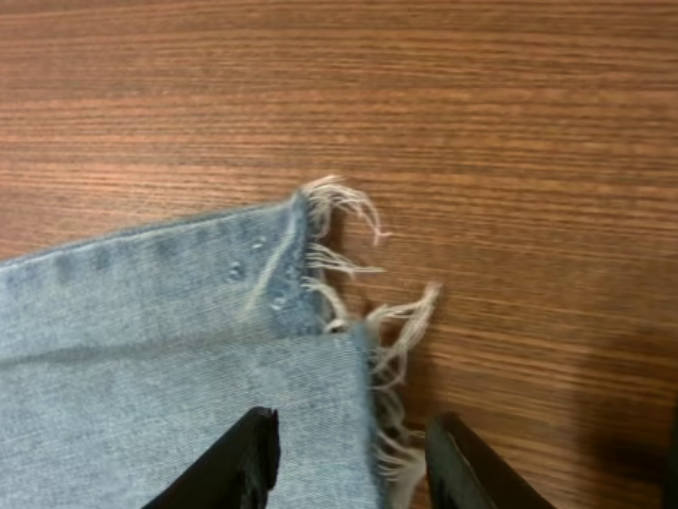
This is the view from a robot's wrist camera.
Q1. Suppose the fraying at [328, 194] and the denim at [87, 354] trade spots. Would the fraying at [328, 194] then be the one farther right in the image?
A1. no

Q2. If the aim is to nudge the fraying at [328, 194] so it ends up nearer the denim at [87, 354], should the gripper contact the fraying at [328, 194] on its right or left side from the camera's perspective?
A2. right

